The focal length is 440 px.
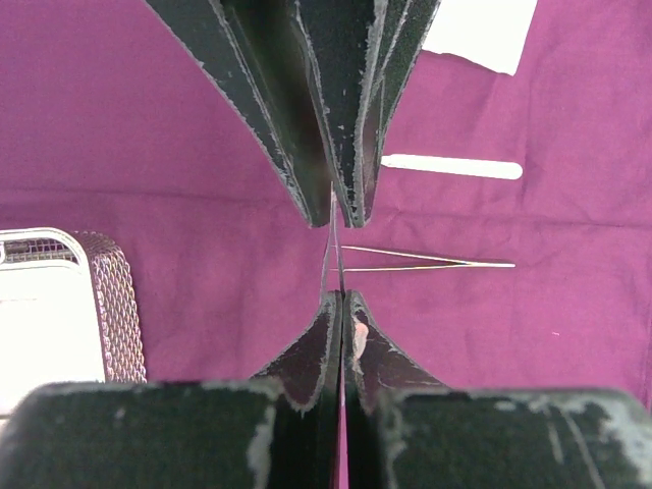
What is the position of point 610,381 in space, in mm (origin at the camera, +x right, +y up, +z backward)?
(208, -100, -308)

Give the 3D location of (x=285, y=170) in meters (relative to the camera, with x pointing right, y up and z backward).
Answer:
(-0.010, 0.019, -0.116)

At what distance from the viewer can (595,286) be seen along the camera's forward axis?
304 mm

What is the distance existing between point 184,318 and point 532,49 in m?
0.32

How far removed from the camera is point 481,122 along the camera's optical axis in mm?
304

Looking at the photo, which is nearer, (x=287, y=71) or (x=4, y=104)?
(x=287, y=71)

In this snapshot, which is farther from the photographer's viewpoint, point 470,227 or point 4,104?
point 4,104

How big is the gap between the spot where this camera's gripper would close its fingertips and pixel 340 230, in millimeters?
174

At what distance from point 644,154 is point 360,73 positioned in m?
0.30

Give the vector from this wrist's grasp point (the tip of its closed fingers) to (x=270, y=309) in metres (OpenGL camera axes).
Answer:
(-0.047, -0.029, -0.181)

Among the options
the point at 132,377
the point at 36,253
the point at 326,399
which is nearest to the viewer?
the point at 326,399

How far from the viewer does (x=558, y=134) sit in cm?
30.0

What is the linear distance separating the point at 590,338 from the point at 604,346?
0.039ft

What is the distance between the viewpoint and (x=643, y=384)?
0.30 m

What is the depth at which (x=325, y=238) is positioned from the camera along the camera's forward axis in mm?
322

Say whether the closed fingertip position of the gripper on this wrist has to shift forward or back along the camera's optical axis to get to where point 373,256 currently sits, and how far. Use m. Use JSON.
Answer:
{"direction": "forward", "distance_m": 0.170}

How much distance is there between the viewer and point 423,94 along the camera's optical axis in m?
0.31

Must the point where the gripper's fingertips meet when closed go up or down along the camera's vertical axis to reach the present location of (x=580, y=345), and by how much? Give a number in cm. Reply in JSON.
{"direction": "down", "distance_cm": 5.5}

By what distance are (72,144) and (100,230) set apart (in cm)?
6.7

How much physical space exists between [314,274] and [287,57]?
23.4 centimetres

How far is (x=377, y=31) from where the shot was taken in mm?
77

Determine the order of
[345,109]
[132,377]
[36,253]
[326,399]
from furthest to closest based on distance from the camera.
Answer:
[132,377], [36,253], [345,109], [326,399]

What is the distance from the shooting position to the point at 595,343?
1.009ft

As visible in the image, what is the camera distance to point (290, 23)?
98mm

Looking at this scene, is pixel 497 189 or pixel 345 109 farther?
pixel 497 189

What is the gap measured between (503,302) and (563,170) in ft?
0.34

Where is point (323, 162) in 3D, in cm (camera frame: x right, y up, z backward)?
(-0.1, 2.4, -12.7)
